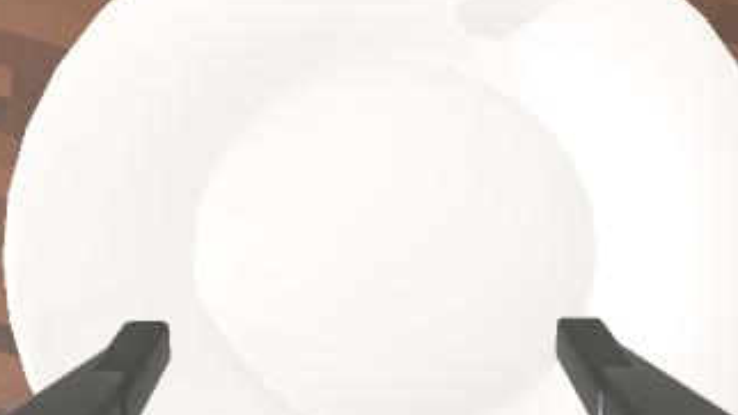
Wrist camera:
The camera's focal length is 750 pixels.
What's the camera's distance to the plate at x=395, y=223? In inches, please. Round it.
8
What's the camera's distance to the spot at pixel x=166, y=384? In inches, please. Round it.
8
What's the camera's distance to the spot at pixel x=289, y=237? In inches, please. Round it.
8
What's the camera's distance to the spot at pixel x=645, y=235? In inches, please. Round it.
8
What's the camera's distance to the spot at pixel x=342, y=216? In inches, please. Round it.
8
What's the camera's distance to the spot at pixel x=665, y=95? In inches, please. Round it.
7
